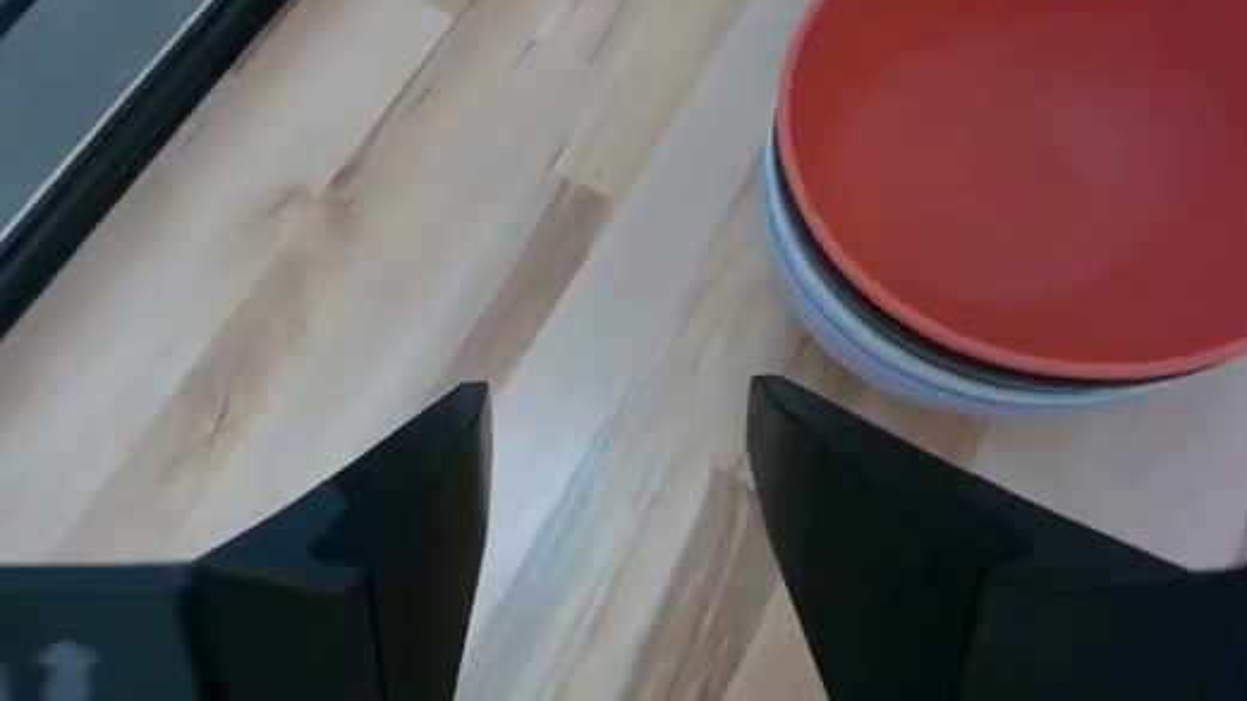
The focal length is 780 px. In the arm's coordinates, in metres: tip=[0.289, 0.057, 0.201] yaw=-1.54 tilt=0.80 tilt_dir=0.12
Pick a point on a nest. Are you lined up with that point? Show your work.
Nest: at (1037, 125)
Spot straight below the gripper: (622, 560)
Offset right in the image ≈ 0.149 m
Offset up in the image ≈ 0.132 m
Image right, in the arm's axes = (cos(yaw), sin(yaw)) = (cos(-1.54), sin(-1.54)) = (0.031, -1.000)
Image up, in the arm's axes = (-sin(yaw), cos(yaw)) = (1.000, 0.031)
Move = offset right × image right + offset up × image up = 0.149 × (0.031, -1.000) + 0.132 × (1.000, 0.031) = (0.137, -0.145) m
Target = tip + move = (0.289, 0.057) + (0.137, -0.145) = (0.426, -0.088) m
Distance to move = √(0.137² + (-0.145)²) = 0.199 m
Lined up (within 0.02 m)? 0.199 ≥ 0.02, so no
